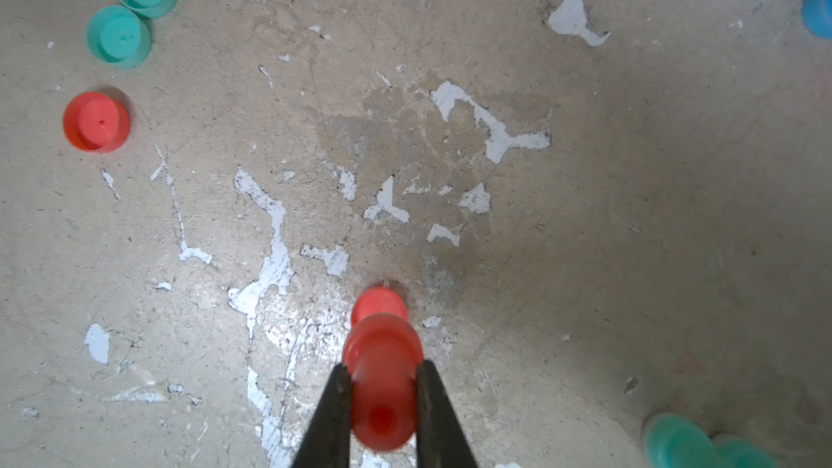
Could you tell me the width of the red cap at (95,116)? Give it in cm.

3.0 centimeters.

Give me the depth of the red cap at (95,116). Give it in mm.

166 millimeters.

